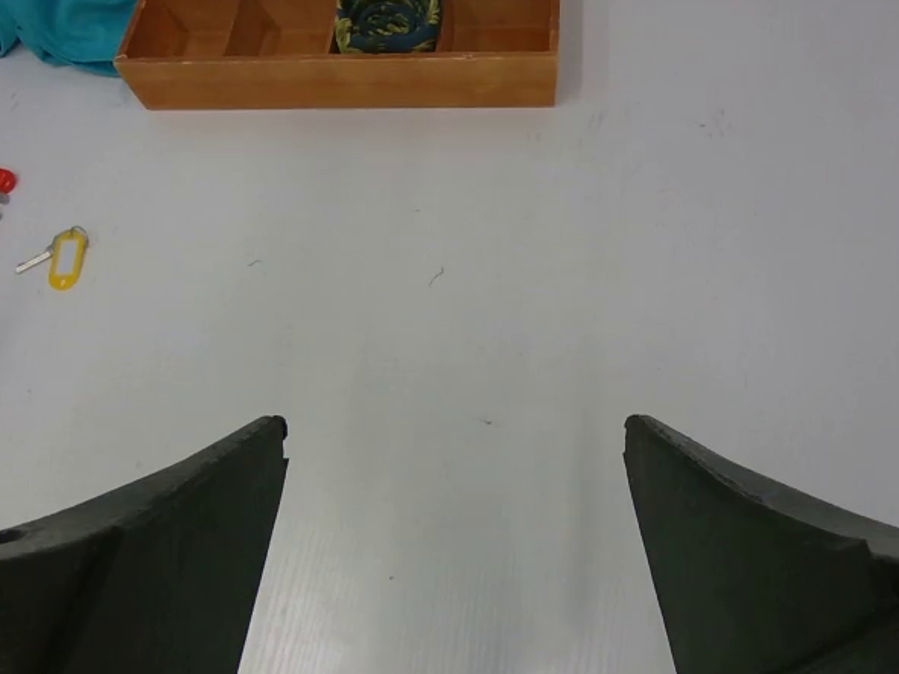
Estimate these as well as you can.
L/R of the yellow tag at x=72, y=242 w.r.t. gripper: left
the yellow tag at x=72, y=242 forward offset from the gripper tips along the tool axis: 0.275 meters
